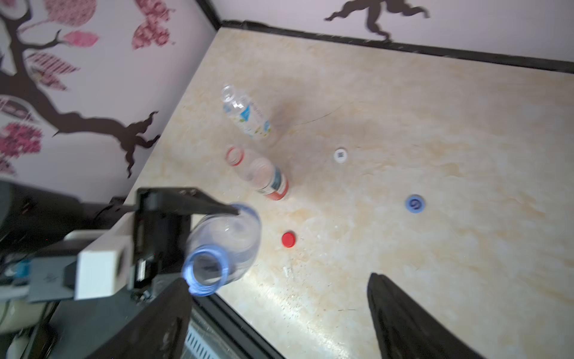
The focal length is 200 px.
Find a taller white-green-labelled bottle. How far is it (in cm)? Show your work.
Position in the image: (240, 107)
Endpoints: (236, 125), (257, 106)
Span in the image = sqrt((257 - 236)^2 + (125 - 106)^2) = 28 px
Actual span ≈ 5.6 cm
Depth = focal length * actual span / span in the image = 200 * 5.6 / 28 = 40.0 cm
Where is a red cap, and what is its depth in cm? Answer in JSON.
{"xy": [288, 238], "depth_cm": 46.2}
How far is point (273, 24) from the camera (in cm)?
68.1
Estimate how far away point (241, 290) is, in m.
0.475
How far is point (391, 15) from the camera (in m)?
0.484
